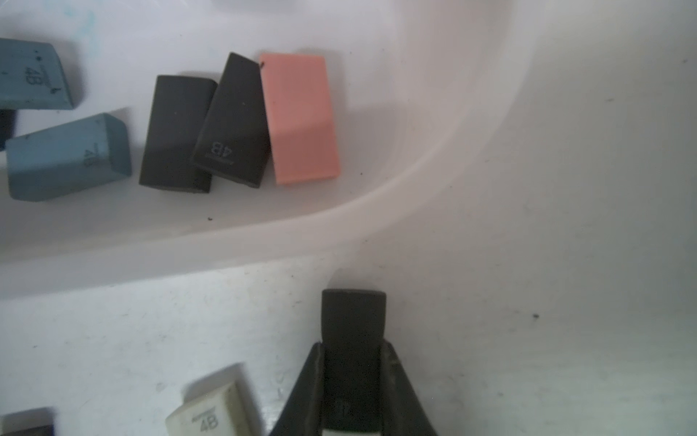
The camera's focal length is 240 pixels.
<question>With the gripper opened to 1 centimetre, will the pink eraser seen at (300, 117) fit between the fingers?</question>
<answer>no</answer>
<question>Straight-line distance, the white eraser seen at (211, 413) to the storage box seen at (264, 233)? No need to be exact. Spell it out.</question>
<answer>seven centimetres</answer>
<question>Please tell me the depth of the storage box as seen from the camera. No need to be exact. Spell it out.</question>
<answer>eleven centimetres</answer>
